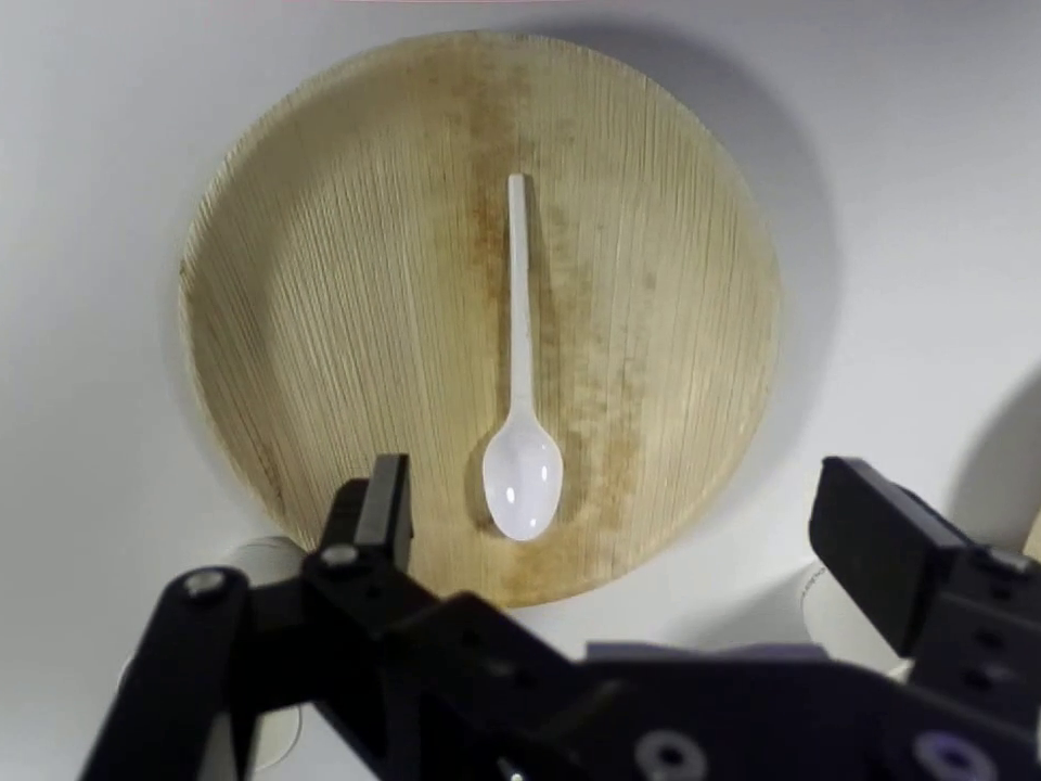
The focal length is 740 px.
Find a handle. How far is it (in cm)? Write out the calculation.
Location: (523, 388)
Edges: (519, 174), (521, 410)
Size in the image = √((521 − 519)² + (410 − 174)²) = 236 px
Real size ≈ 10.4 cm
Distance from the camera = focal length × real size ÷ size in the image = 740 × 10.4 ÷ 236 = 32.6 cm
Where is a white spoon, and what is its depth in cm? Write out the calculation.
Location: (523, 464)
Edges: (522, 176), (522, 540)
Size in the image = 540 − 176 = 364 px
Real size ≈ 16.9 cm
Distance from the camera = focal length × real size ÷ size in the image = 740 × 16.9 ÷ 364 = 34.4 cm
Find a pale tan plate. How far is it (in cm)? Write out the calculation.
Location: (345, 261)
Edges: (200, 211), (762, 408)
Size in the image = √((762 − 200)² + (408 − 211)²) = 596 px
Real size ≈ 24.5 cm
Distance from the camera = focal length × real size ÷ size in the image = 740 × 24.5 ÷ 596 = 30.4 cm
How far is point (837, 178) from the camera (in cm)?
30.3
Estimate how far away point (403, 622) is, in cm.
9.8
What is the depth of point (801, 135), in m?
0.298
